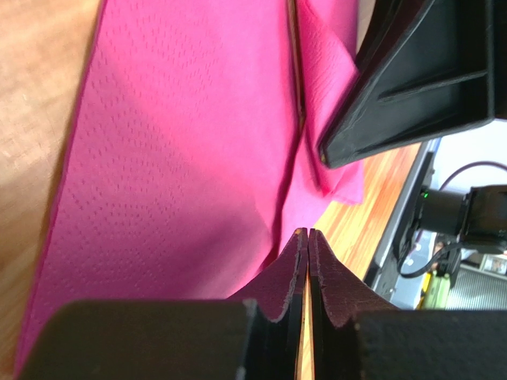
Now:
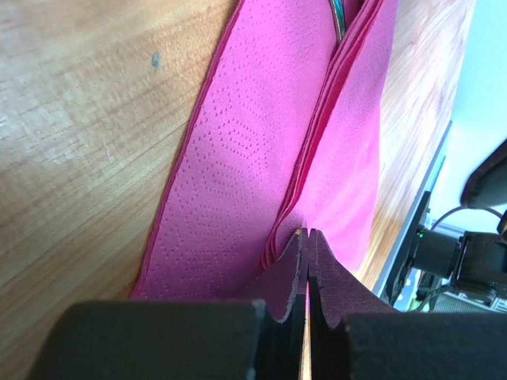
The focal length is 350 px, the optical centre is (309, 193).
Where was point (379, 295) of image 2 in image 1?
[384, 256]
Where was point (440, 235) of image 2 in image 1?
[446, 194]
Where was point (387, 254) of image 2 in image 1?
[388, 214]
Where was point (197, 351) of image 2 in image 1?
on the gripper
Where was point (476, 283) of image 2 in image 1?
[485, 236]
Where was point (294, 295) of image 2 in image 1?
on the gripper
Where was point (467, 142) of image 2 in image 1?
hidden
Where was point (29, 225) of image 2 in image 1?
out of view
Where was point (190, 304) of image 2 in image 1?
on the gripper
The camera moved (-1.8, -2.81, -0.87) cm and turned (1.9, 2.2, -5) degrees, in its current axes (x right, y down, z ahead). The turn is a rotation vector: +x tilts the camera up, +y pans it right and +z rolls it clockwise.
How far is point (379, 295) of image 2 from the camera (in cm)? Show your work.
Match in image 1: (384, 256)
Lens distortion: small
With the camera's turn undone = (384, 256) rotated by (-1.9, -2.2, 5) degrees = (364, 273)
Parallax in y = 273 - 295 = -22 px
Pixels from centre = 273 - 193 = 80 px
Depth = (focal length * move down - pixels from centre * move ahead) / parallax = (350 * (-2.81) - 80 * (-0.87)) / (-22) = (-983.5 - (-69.6)) / (-22) = -913.9 / (-22) = 41.5 cm
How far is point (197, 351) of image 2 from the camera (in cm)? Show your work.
Match in image 1: it moves with the camera, so can't triangulate
Estimated depth ~ 3.0 cm
